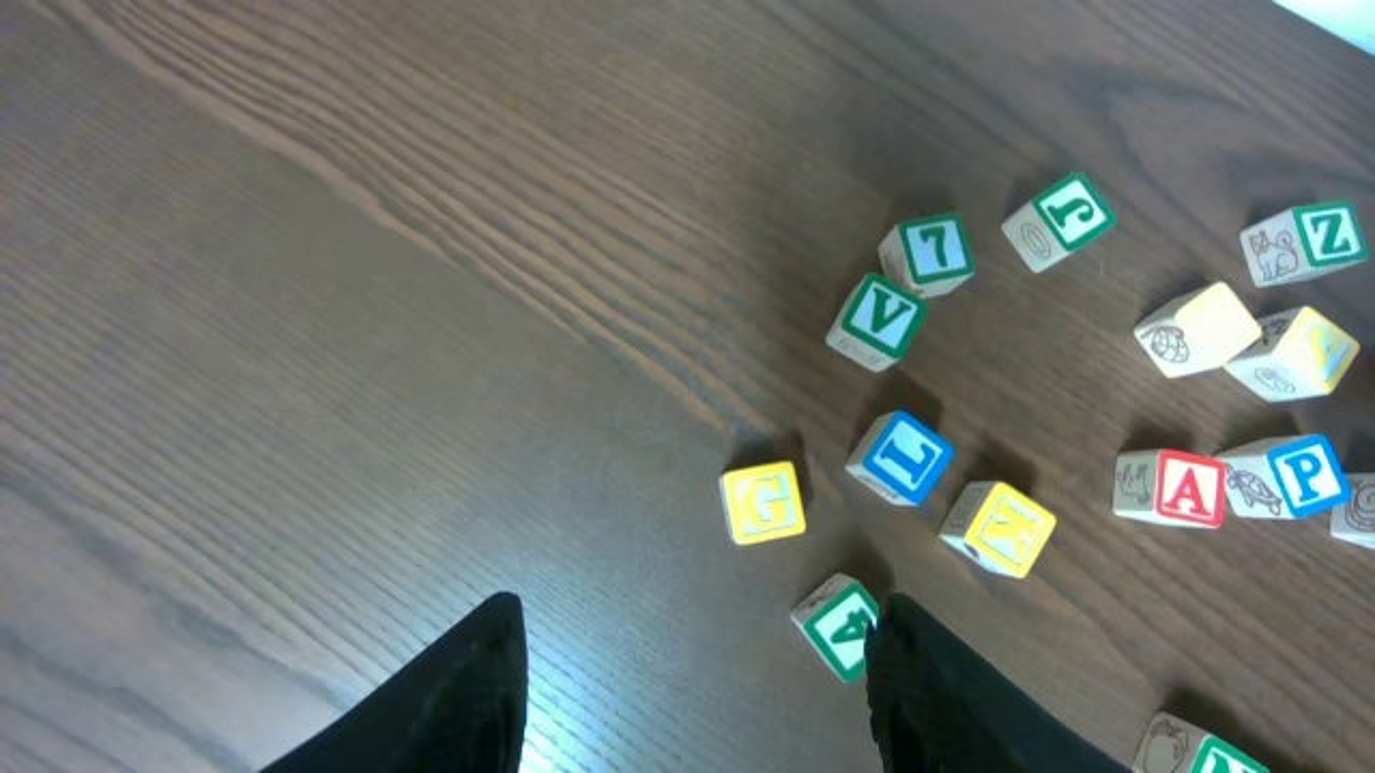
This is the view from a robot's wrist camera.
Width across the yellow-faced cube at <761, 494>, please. Roughly 3.2 cm.
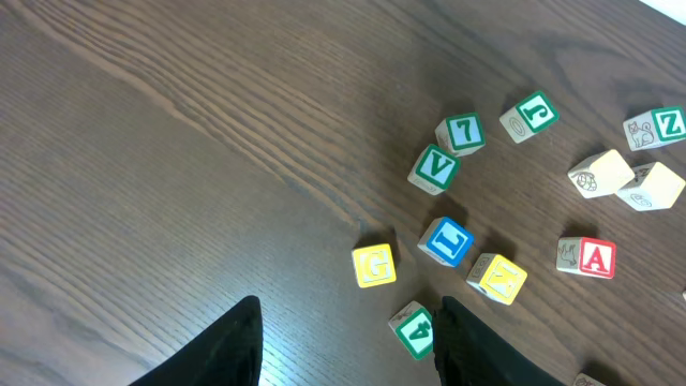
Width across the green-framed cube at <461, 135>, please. Roughly 3.7 cm.
